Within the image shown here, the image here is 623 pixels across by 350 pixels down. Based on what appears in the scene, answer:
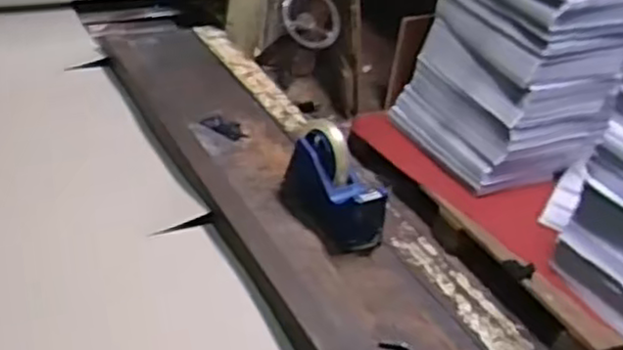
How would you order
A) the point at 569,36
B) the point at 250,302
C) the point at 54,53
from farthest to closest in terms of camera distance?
1. the point at 569,36
2. the point at 54,53
3. the point at 250,302

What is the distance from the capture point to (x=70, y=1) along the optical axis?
4.514 feet

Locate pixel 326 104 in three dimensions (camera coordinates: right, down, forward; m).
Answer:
(0.053, -0.284, 2.882)

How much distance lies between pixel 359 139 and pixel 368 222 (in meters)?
1.77

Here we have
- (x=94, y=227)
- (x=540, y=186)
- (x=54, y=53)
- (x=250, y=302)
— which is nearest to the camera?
(x=250, y=302)

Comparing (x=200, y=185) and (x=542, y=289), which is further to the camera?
(x=542, y=289)

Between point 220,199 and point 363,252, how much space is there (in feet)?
0.64

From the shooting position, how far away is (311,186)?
0.96 m

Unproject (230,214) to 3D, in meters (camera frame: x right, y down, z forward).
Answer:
(-0.101, 0.049, 0.882)

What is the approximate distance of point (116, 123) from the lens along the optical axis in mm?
1072

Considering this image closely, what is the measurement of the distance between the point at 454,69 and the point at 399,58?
475 millimetres

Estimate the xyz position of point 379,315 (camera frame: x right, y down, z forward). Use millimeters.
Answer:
(74, 160, 848)

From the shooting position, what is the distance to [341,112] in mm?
2914

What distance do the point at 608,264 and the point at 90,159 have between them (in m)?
1.47

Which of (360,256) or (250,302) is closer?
(250,302)

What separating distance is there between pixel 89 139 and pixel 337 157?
37.7cm

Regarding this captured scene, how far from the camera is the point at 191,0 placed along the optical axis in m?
1.56

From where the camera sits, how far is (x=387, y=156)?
258.0cm

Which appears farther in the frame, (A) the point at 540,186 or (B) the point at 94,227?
(A) the point at 540,186

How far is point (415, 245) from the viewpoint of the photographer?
969 mm

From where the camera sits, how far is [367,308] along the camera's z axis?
0.85 meters

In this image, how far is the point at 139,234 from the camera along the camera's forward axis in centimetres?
89.6

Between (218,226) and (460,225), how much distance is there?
1.46 meters
